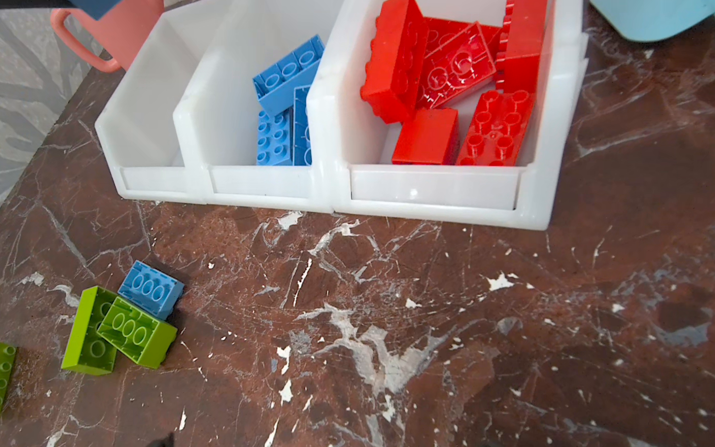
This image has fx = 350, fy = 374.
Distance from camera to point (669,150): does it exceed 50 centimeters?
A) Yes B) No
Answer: B)
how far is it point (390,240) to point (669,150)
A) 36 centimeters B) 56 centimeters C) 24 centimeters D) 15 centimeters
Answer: D)
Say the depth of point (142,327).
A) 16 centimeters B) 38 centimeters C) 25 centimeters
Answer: C)
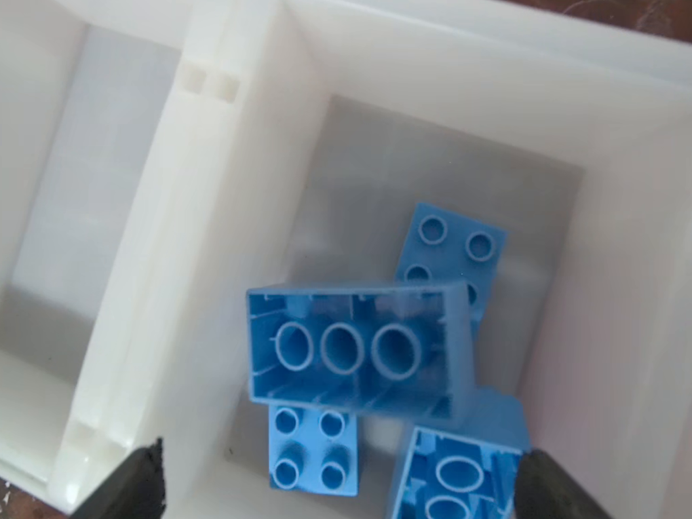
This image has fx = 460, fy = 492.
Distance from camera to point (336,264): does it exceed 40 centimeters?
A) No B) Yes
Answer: A)
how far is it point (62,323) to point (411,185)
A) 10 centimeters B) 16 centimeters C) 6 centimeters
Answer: B)
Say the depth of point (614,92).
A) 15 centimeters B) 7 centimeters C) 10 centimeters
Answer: C)
